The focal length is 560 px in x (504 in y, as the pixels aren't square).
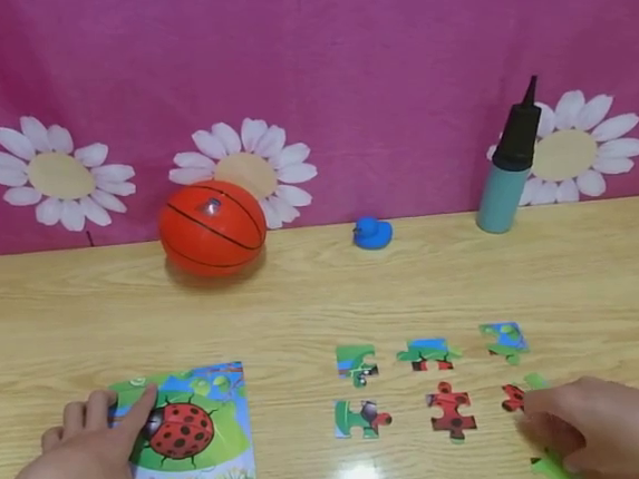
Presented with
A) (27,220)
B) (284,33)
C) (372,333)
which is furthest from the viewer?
(27,220)

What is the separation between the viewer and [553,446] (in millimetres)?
523

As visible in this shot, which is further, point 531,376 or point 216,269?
point 216,269

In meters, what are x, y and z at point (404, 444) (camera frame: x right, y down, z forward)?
(0.080, 0.216, 0.539)

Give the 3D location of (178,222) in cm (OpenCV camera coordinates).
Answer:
(-16.5, -2.2, 64.1)

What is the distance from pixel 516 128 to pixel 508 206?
11.8cm

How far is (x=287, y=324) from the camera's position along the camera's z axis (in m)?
0.650

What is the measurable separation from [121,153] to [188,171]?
8.4 centimetres

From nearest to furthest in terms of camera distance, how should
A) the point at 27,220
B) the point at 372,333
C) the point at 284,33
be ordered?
the point at 284,33, the point at 372,333, the point at 27,220

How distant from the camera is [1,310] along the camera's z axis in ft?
2.191

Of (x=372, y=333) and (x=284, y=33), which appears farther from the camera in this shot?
(x=372, y=333)

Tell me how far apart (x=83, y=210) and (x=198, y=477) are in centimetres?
40.1

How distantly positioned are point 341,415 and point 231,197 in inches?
11.40

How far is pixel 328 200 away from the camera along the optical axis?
2.443 feet

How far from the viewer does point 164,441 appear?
0.547m

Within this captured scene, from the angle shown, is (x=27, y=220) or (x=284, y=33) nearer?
(x=284, y=33)

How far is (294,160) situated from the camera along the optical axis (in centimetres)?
68.8

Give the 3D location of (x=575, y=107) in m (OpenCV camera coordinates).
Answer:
(0.298, -0.171, 0.681)

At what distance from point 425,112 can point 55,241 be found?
0.517m

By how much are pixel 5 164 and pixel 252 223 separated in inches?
12.11

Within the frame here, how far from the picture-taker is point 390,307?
0.667 m

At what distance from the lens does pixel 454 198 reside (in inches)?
30.31

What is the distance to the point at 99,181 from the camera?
67.4cm
